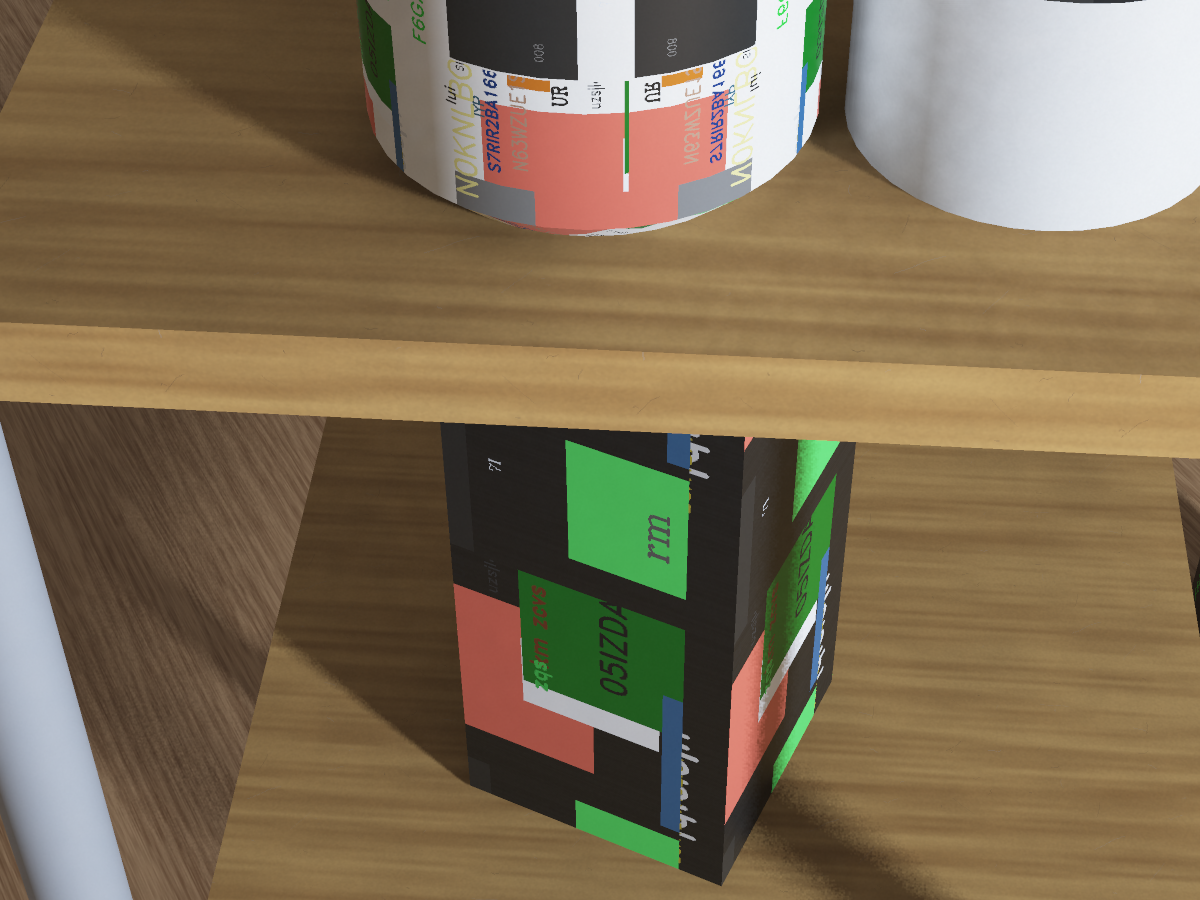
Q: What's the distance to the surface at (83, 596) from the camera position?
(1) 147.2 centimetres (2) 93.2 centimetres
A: 2
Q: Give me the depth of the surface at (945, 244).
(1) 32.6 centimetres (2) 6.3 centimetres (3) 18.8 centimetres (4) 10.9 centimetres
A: 1
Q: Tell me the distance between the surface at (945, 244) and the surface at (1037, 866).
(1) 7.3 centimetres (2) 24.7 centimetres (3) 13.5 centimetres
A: 2
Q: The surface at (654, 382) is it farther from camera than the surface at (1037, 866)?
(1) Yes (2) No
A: 2
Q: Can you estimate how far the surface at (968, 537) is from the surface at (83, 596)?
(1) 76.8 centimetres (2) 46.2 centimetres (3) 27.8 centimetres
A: 2
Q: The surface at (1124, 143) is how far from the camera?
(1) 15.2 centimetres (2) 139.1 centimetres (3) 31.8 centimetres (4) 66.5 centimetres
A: 3
